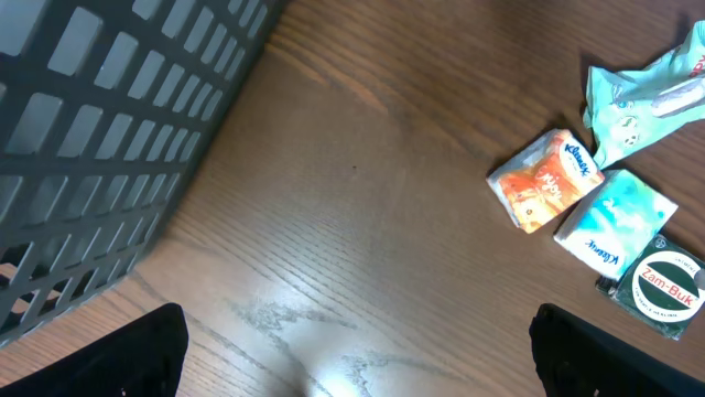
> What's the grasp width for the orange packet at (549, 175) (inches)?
2.9in
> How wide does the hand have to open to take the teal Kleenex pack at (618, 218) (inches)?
2.9in
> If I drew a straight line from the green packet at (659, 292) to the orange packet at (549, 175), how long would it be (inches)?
5.0in
